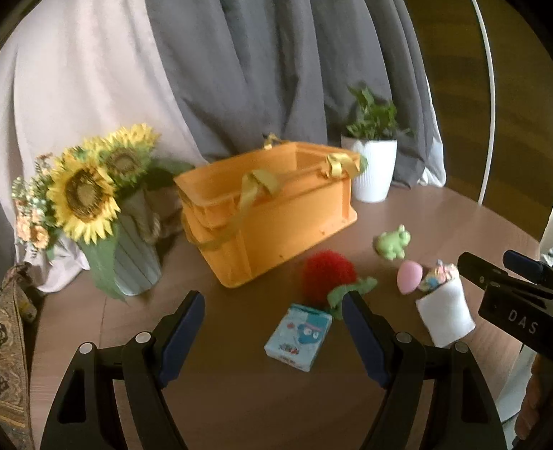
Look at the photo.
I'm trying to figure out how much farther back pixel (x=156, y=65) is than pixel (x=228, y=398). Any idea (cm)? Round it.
16 centimeters more distance.
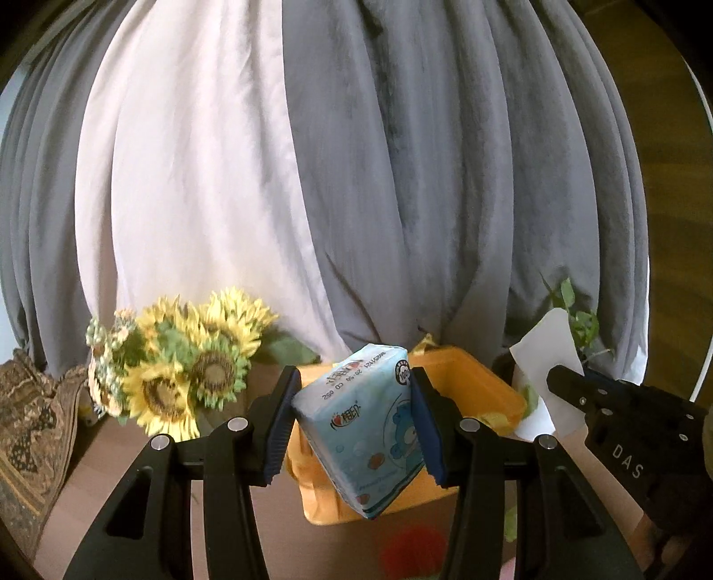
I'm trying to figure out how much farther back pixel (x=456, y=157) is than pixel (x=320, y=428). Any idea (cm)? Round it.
31 centimeters more distance.
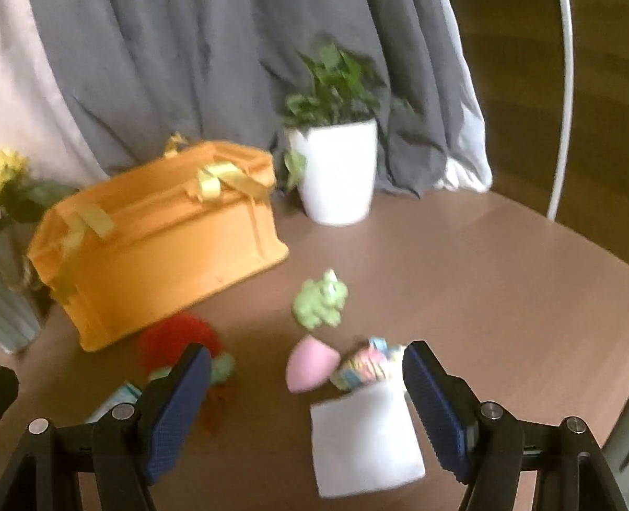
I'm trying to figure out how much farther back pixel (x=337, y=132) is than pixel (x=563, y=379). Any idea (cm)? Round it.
18 centimeters more distance.
